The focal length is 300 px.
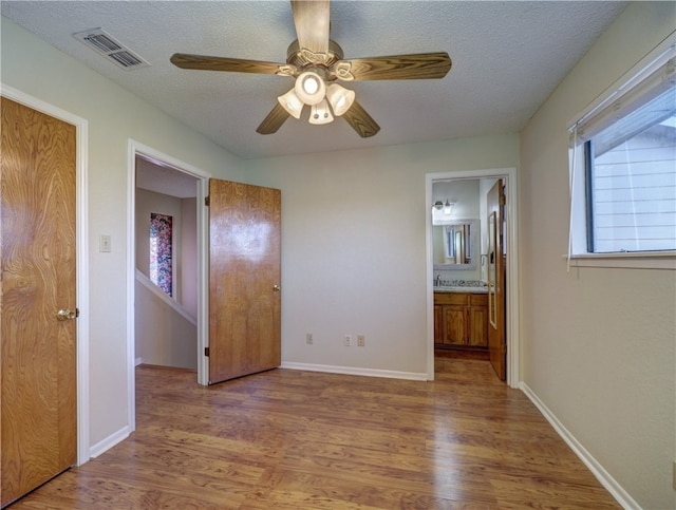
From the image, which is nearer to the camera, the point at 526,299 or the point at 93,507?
the point at 93,507

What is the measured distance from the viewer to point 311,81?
57.5 inches

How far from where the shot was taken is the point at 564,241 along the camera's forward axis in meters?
2.04

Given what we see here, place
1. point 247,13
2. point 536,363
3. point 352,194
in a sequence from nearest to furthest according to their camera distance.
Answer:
point 247,13 < point 536,363 < point 352,194

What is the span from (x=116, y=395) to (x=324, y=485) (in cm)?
152

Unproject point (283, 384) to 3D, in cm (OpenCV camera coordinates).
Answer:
(-54, 128, 298)

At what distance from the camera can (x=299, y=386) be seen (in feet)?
9.60

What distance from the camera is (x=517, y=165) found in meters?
2.90

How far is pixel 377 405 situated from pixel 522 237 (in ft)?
6.61

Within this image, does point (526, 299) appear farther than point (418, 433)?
Yes

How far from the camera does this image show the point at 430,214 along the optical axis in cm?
307

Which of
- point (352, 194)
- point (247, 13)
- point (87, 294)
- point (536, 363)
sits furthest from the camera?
point (352, 194)

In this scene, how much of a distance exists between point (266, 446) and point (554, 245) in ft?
7.98

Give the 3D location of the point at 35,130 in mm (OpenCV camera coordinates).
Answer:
(-1602, -660, 1602)

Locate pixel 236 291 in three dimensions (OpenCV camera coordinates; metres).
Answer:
(-1.05, 0.38, 3.12)

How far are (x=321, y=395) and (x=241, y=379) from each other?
93cm

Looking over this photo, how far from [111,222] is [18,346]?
85 centimetres

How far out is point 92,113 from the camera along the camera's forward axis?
6.29ft

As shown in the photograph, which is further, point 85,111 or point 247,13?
point 85,111

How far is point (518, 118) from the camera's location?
259cm

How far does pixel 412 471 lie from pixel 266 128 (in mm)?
2288

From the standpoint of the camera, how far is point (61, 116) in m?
1.73

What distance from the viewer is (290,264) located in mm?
3490
